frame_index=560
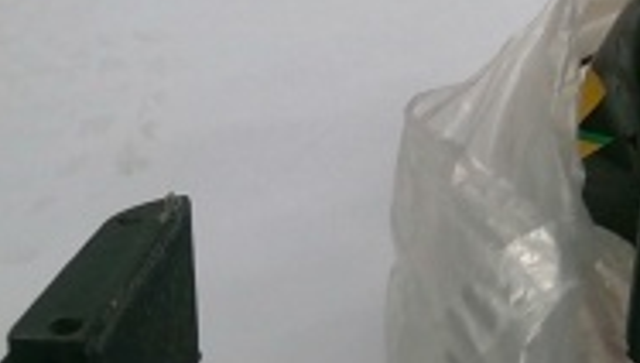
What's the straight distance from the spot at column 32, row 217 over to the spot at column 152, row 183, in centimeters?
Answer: ~4.4 centimetres
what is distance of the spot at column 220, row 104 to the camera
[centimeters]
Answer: ~31.8 centimetres
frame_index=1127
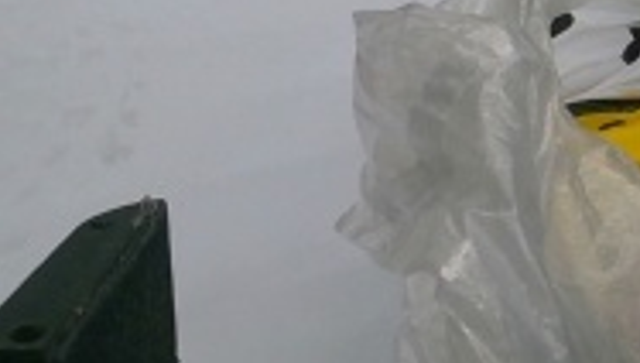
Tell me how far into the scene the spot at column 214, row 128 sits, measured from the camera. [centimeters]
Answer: ~30.1 centimetres
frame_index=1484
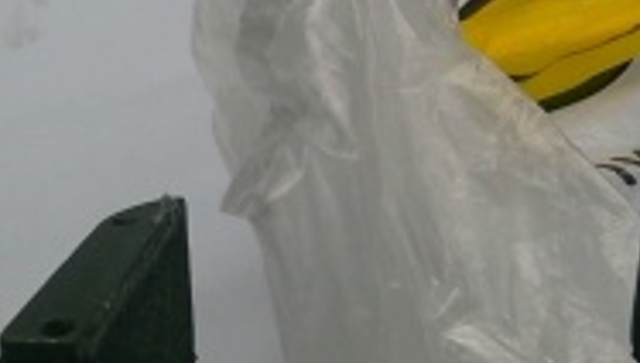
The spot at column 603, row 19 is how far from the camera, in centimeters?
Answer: ~23.9 centimetres
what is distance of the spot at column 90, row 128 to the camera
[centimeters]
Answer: ~22.8 centimetres
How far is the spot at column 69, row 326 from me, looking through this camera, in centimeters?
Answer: ~7.0 centimetres
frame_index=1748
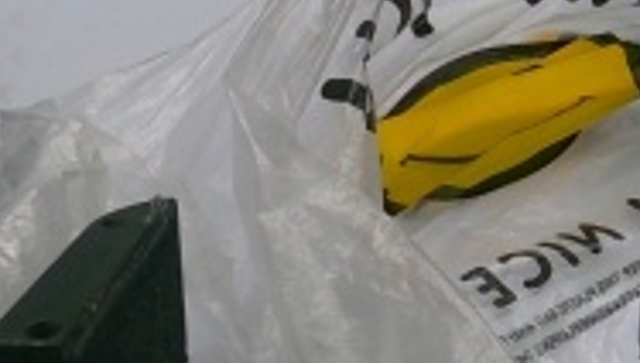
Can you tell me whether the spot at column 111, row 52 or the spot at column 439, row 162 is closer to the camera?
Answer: the spot at column 439, row 162
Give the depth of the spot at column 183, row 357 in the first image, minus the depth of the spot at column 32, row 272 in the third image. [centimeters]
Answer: -9.9 centimetres
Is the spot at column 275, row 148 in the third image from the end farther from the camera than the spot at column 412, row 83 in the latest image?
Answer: yes
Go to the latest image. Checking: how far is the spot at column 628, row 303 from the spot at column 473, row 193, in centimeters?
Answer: ~5.8 centimetres
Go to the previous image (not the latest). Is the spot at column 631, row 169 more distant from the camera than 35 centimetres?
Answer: no
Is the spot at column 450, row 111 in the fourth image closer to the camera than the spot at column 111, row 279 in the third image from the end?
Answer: no
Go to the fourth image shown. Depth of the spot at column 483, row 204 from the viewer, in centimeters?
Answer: ~23.9 centimetres
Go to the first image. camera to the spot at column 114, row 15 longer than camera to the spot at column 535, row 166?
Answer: yes
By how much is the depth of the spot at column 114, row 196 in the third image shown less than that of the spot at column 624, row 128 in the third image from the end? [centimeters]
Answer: 5.9 centimetres
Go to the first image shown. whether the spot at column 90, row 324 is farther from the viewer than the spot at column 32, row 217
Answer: no
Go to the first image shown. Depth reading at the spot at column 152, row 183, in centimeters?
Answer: ~27.9 centimetres
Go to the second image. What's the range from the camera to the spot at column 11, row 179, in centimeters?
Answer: ~27.4 centimetres
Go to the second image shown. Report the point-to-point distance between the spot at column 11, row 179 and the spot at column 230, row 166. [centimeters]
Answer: ~8.0 centimetres
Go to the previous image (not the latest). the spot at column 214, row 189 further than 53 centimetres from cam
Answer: no
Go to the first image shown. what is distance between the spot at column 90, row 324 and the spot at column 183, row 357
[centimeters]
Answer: ~2.8 centimetres
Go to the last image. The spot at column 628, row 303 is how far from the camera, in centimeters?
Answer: ~21.3 centimetres
